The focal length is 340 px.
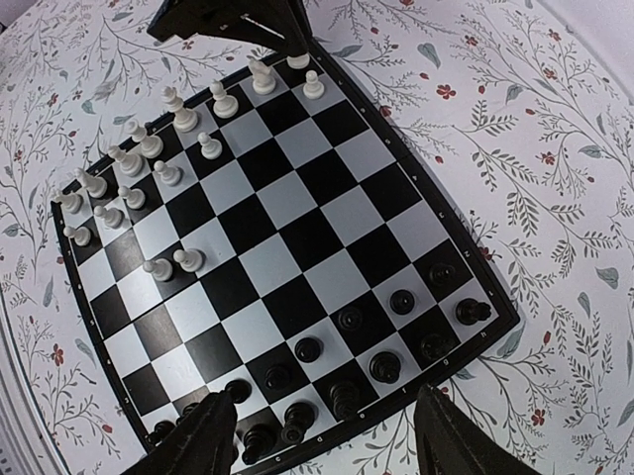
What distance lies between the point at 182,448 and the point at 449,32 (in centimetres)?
36.5

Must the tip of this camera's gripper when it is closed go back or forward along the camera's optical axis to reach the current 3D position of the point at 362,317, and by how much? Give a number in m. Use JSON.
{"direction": "forward", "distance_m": 0.111}

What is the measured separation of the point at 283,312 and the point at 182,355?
7.7 centimetres

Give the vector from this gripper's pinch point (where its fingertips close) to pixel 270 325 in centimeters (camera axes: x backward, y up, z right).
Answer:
(-11.4, -0.5, -3.1)

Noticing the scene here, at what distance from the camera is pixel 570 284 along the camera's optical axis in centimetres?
21.6

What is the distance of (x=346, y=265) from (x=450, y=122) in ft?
0.487

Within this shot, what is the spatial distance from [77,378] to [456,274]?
0.310 metres

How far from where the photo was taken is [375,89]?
0.261m

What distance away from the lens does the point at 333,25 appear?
0.282m

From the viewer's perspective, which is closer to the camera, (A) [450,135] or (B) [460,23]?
(A) [450,135]

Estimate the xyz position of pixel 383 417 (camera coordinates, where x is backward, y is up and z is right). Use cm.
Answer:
(-19.1, -11.6, 4.2)

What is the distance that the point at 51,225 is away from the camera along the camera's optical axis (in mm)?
252

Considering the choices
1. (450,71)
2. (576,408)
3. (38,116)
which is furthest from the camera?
(38,116)

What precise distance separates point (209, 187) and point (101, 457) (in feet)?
0.818

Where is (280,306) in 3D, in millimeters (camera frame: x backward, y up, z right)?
(-209, -45, -24)

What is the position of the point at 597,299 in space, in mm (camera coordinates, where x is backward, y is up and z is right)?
(-211, -54, 232)

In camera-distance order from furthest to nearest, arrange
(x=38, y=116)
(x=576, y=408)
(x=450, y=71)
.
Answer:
(x=38, y=116)
(x=450, y=71)
(x=576, y=408)

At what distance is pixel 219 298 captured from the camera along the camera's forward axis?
8.37 inches

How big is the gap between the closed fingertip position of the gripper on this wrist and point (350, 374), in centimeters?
11.1

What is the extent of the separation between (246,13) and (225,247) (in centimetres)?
15.0

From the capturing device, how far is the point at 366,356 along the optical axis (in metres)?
0.199

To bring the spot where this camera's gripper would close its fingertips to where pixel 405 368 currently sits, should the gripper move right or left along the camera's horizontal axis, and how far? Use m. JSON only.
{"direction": "right", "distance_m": 0.053}

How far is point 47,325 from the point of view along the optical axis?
0.757ft

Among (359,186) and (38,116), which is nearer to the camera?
(359,186)

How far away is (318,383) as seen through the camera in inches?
7.75

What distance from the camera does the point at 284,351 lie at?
0.203 meters
